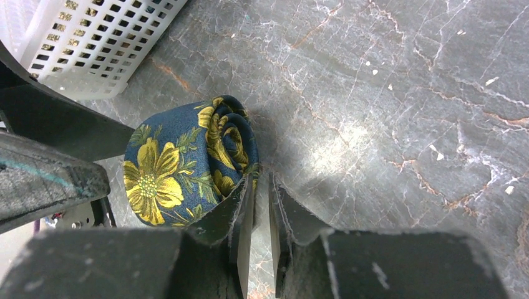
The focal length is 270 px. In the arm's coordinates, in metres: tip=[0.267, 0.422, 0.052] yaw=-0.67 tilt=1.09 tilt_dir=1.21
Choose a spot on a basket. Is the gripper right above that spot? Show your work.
Basket: pixel (90, 37)
Spot straight below the gripper: (292, 181)
Offset right in the picture ≈ -0.141 m
Offset up in the picture ≈ 0.114 m
Picture right, in the arm's axes = (cos(yaw), sin(yaw)) = (cos(-0.67), sin(-0.67)) = (0.784, -0.621)
Picture up, in the arm's axes = (-sin(yaw), cos(yaw)) = (0.621, 0.784)
Move = offset right · picture right + offset up · picture up = -0.141 · (0.784, -0.621) + 0.114 · (0.621, 0.784) = (-0.040, 0.177) m
New position = tip + move = (0.267, 0.422) + (-0.040, 0.177) = (0.227, 0.599) m
Distance to move = √((-0.040)² + 0.177²) = 0.181 m
Lined up (within 0.02 m)? 0.181 ≥ 0.02, so no
